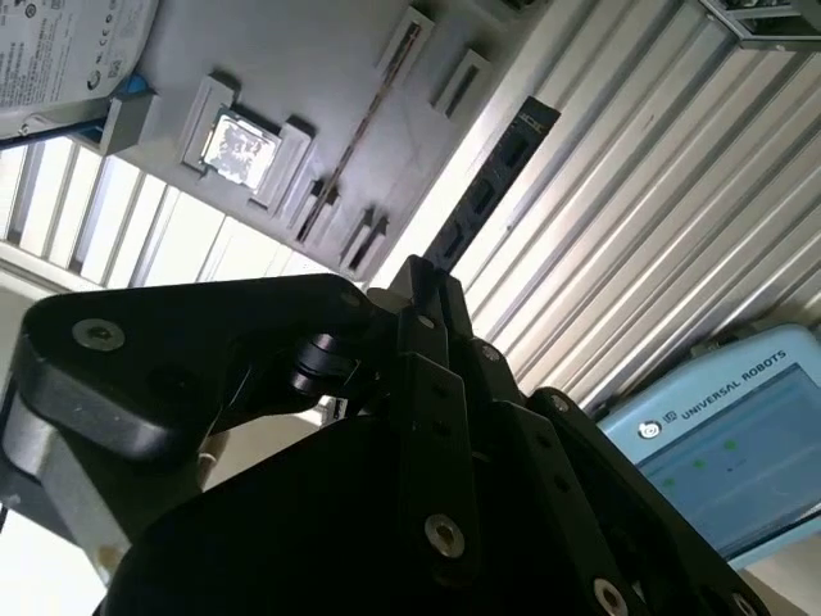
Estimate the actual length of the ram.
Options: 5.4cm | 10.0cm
5.4cm

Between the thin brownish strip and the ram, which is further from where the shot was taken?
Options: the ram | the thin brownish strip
the thin brownish strip

